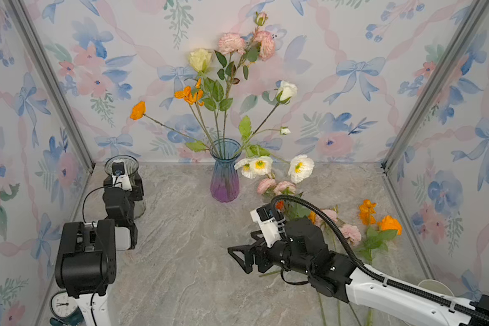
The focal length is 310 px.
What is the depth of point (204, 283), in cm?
92.7
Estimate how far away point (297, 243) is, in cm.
60.9
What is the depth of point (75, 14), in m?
0.843
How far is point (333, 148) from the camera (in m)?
1.228
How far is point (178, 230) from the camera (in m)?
1.046
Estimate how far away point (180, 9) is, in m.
0.845
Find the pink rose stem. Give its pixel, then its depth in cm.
(234, 55), 91.4 cm
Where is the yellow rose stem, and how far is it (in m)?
(200, 61), 0.892 m
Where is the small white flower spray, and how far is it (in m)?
(259, 161), 0.686 m
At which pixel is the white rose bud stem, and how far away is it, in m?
(286, 91), 0.831 m
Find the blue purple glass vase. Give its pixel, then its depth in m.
(225, 184), 1.088 m
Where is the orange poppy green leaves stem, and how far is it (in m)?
(385, 228), 1.005 m
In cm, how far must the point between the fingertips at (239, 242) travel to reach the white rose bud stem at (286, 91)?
41.9
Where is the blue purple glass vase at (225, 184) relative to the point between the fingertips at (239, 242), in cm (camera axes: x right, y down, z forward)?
-3.1, -16.0, 30.2
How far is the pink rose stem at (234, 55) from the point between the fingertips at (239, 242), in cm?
54.4
